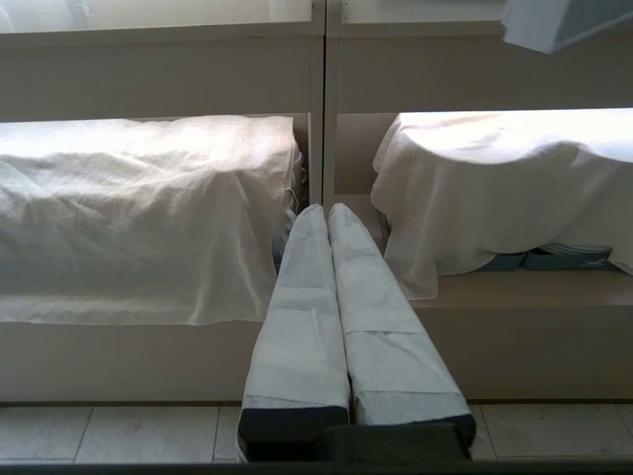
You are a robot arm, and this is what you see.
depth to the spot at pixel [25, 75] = 48.7 centimeters
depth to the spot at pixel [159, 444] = 103.1 centimeters
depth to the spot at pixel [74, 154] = 81.4 centimeters
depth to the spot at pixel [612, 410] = 112.7 centimeters
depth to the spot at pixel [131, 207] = 77.0 centimeters
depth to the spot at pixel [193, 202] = 76.6 centimeters
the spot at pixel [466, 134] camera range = 78.8 centimeters
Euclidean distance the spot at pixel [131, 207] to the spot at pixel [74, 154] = 17.7 centimeters
